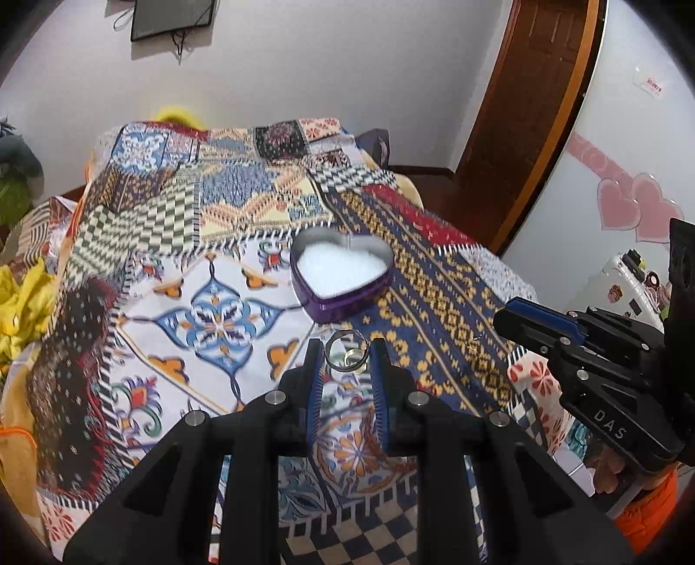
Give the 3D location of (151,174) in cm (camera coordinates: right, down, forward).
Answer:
(-40.2, -21.6, 40.3)

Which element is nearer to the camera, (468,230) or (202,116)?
(202,116)

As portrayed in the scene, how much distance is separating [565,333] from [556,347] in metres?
0.01

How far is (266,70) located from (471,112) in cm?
156.5

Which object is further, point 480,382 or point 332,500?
point 480,382

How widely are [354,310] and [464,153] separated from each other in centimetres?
217.9

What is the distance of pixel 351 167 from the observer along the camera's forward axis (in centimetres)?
50.0

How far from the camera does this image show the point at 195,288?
0.23 metres

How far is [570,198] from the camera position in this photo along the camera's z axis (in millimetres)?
774

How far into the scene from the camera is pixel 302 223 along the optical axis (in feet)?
1.05

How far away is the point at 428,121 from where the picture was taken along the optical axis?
5.358 feet

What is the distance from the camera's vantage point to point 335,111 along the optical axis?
1333mm

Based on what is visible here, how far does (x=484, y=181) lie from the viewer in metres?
1.77

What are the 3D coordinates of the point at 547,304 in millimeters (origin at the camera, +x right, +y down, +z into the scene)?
(901, 110, 960)

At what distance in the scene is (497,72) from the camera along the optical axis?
1.30 metres

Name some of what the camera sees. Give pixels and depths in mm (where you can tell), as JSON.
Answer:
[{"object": "silver ring", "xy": [346, 351]}, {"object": "patchwork bedspread", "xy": [217, 269], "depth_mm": 253}, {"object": "purple heart-shaped tin", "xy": [342, 278], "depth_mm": 238}]

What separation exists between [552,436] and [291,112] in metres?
1.59

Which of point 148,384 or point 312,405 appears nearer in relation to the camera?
point 312,405
